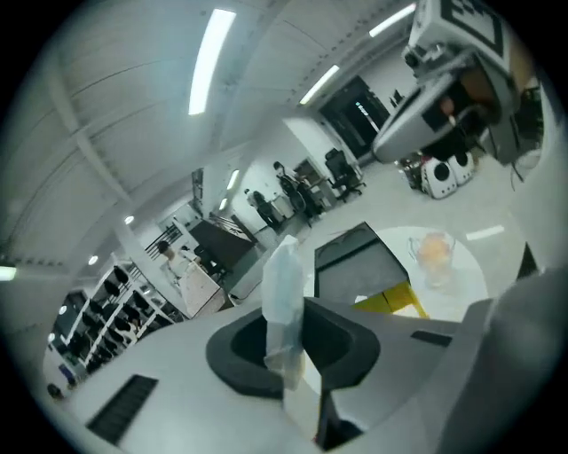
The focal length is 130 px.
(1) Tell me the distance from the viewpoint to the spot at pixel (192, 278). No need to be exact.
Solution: 153 cm
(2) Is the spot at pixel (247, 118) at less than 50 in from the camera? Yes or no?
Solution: no
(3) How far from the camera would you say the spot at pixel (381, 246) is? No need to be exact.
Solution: 30 cm
